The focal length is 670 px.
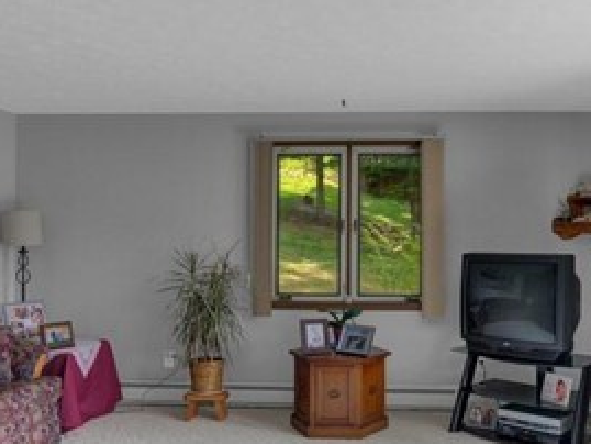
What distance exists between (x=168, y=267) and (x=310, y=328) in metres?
1.35

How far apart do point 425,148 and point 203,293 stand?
6.55 ft

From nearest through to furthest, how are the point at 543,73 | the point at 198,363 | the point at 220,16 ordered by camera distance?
the point at 220,16, the point at 543,73, the point at 198,363

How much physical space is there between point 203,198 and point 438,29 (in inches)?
107

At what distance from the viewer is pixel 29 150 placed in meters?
5.62

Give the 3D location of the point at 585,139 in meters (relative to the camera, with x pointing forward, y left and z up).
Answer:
(5.01, -2.22, 0.63)

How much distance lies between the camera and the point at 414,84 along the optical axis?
4310mm

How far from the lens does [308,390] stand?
4.47 meters

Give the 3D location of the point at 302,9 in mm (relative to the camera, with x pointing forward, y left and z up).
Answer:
(3017, -38, 931)

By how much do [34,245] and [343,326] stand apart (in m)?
2.46

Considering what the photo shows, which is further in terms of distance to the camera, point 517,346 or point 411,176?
point 411,176

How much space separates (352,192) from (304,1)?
2523 mm

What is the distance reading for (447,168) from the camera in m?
5.16

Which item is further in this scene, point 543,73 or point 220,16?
point 543,73

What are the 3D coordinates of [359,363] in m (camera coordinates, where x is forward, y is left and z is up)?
(4.46, -0.44, -0.96)

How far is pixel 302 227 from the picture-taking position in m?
5.35

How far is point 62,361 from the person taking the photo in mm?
4616

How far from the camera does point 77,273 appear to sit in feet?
18.1

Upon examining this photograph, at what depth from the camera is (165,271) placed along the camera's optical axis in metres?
5.41

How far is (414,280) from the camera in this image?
5.20 metres

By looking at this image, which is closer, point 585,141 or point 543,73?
point 543,73

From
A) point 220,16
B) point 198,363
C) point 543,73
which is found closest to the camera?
point 220,16

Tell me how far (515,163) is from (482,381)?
1.68 meters
